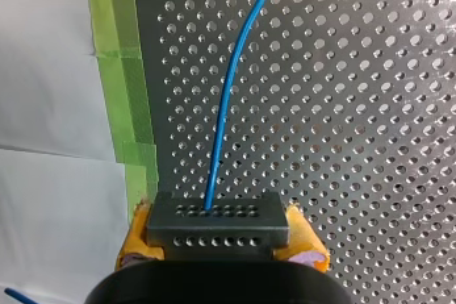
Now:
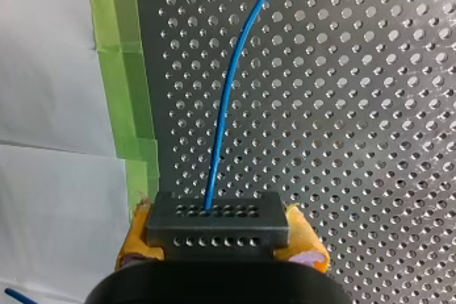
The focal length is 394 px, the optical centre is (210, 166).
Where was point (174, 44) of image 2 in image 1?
[172, 49]
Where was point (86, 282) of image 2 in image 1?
[85, 286]
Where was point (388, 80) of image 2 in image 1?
[385, 86]
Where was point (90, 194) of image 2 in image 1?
[89, 198]
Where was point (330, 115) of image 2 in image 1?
[328, 120]
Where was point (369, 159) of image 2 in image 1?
[367, 164]
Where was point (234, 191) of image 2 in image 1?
[233, 195]
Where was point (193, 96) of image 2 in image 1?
[192, 101]
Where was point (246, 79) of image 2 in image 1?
[244, 84]
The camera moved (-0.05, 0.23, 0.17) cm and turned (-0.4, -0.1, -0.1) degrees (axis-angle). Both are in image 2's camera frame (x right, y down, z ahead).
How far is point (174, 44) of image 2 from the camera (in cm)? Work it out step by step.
In image 1: (172, 49)
Lens distortion: small
Without the rotation = (172, 49) rotated by (0.4, 0.1, 0.1) degrees = (173, 46)
Disparity in y = 46 - 44 = 2 px, too small to triangulate
Estimated depth ≈ 39.1 cm
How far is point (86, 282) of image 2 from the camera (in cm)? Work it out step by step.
In image 1: (85, 286)
Lens distortion: small
Without the rotation = (85, 286) rotated by (0.4, 0.1, 0.1) degrees = (86, 283)
Disparity in y = 283 - 282 = 1 px, too small to triangulate
Estimated depth ≈ 56.4 cm
